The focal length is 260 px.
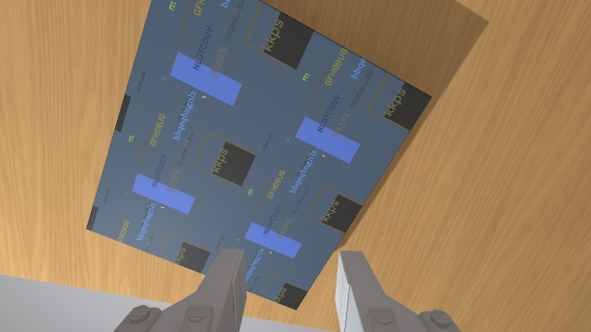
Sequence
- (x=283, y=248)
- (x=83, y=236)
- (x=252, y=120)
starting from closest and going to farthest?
(x=252, y=120), (x=283, y=248), (x=83, y=236)

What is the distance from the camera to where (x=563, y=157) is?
0.679 ft

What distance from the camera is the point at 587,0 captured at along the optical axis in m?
0.175

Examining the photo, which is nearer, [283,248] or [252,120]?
[252,120]

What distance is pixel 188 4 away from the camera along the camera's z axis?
140 mm

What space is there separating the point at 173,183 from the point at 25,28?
148 mm

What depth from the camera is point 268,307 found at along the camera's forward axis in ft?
0.820

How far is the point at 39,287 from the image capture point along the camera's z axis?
1.165m

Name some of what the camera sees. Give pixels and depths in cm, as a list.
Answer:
- box (247, 141): 16.2 cm

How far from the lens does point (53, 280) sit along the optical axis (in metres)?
0.239

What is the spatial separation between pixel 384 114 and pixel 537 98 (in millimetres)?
132

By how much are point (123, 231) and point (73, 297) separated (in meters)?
1.456

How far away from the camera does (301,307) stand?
25.0cm

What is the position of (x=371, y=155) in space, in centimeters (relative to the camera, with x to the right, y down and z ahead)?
(4.9, -0.7, 16.5)

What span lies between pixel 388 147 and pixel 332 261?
0.409 ft

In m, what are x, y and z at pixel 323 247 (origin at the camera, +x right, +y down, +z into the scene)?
(0.020, 0.058, 0.185)

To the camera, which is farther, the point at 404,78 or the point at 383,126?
the point at 404,78

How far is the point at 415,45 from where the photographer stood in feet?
0.598
